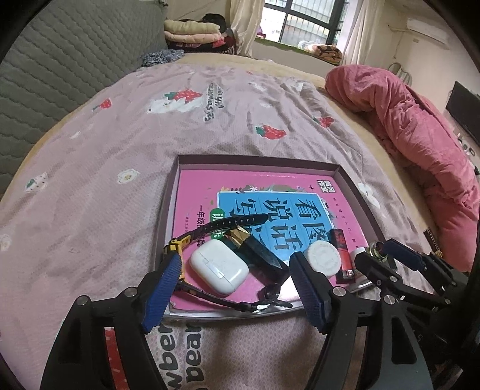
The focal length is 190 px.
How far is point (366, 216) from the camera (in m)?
0.250
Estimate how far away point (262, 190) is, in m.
0.279
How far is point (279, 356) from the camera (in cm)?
14.1
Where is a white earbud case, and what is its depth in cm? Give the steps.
Position in the image: (219, 267)
Edges: (198, 247), (239, 286)
Span in the image = √((239 - 198)² + (286 - 247)²) = 57 px
Physical span ≈ 5.7 cm
Depth = focal length × physical span / span in the image = 190 × 5.7 / 57 = 19.0 cm
